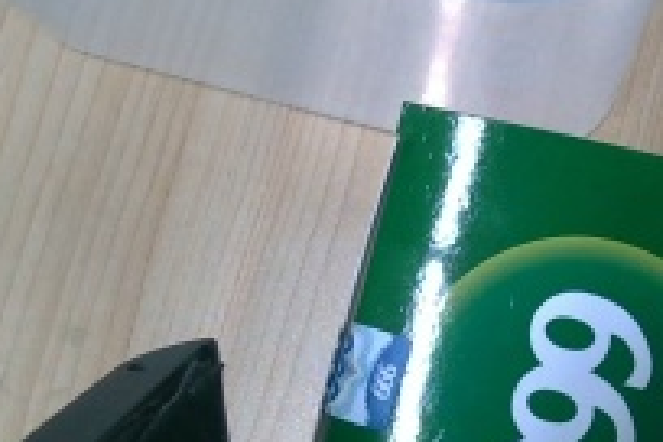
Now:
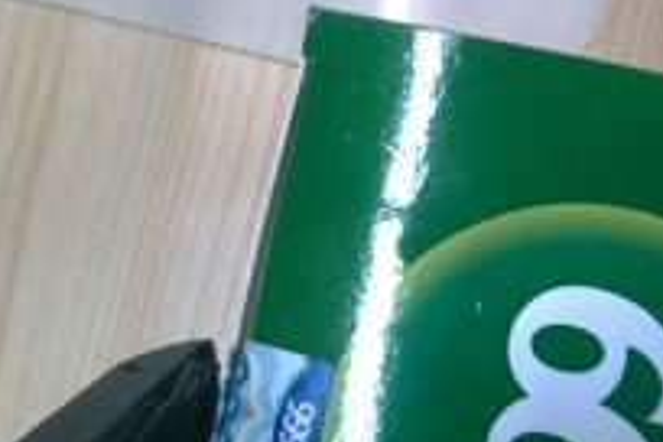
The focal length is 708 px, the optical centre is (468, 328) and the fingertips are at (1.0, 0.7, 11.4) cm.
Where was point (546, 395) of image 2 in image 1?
[554, 364]
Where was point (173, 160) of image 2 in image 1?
[272, 200]
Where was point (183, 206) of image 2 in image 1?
[277, 236]
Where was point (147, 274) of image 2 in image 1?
[247, 289]
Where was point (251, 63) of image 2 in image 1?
[336, 125]
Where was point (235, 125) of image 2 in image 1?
[321, 173]
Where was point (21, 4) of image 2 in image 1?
[160, 78]
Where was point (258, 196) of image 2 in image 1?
[338, 229]
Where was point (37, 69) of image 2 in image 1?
[170, 128]
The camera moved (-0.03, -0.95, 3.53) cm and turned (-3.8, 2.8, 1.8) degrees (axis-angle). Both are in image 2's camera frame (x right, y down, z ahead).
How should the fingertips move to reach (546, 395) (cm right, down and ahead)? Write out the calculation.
In image 1: (554, 364)
Lens distortion: small
With the camera's turn undone = (554, 364) rotated by (3.8, -2.8, -1.8) degrees = (519, 315)
Parallax in y = 315 - 395 = -80 px
Pixels from centre = 315 - 328 = -13 px
Depth = (focal length · move down - pixels from centre · move ahead) / parallax = (708 · (-0.95) - (-13) · 3.53) / (-80) = (-672.6 - (-45.89)) / (-80) = -626.71 / (-80) = 7.8 cm
Right of the camera = (x - centre x) · depth / focal length = (546 - 468) · 7.8 / 708 = 0.9 cm
Down from the camera = (y - centre y) · depth / focal length = (395 - 328) · 7.8 / 708 = 0.7 cm
From the fingertips = (right, down, depth) - fingertips = (0.9, 0.7, 7.8) - (1.0, 0.7, 11.4) = (-0.1, 0.0, -3.6) cm
Would the fingertips close on that exact spot? maybe
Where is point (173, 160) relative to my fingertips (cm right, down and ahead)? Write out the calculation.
In image 1: (272, 200)
Lens distortion: small
With the camera's turn undone = (272, 200) rotated by (3.8, -2.8, -1.8) degrees = (226, 156)
Parallax in x = 226 - 173 = 53 px
Pixels from centre = 226 - 468 = -242 px
Depth = (focal length · move right - pixels from centre · move ahead) / parallax = (708 · (-0.03) - (-242) · 3.53) / 53 = (-21.24 - (-854.26)) / 53 = 833.02 / 53 = 15.7 cm
Right of the camera = (x - centre x) · depth / focal length = (173 - 468) · 15.7 / 708 = -6.5 cm
Down from the camera = (y - centre y) · depth / focal length = (160 - 328) · 15.7 / 708 = -3.7 cm
From the fingertips = (right, down, depth) - fingertips = (-6.5, -3.7, 15.7) - (1.0, 0.7, 11.4) = (-7.5, -4.4, 4.3) cm
Would the fingertips close on that exact spot? no
